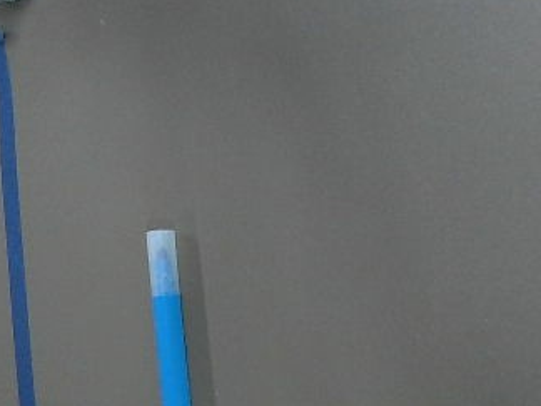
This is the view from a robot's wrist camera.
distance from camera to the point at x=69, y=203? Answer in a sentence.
That's 44.7 cm.
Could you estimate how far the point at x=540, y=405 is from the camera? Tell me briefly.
Close to 36.3 cm.
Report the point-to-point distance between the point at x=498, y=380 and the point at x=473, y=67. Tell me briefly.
About 15.9 cm apart.
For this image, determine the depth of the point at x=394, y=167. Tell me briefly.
39.8 cm from the camera.
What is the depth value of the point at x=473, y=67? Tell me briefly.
About 39.3 cm from the camera.
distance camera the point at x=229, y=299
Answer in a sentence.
The camera is 41.3 cm from the point at x=229, y=299.
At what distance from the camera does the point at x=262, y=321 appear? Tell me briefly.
About 40.7 cm from the camera.
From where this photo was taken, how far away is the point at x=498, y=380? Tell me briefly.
Roughly 37.0 cm.
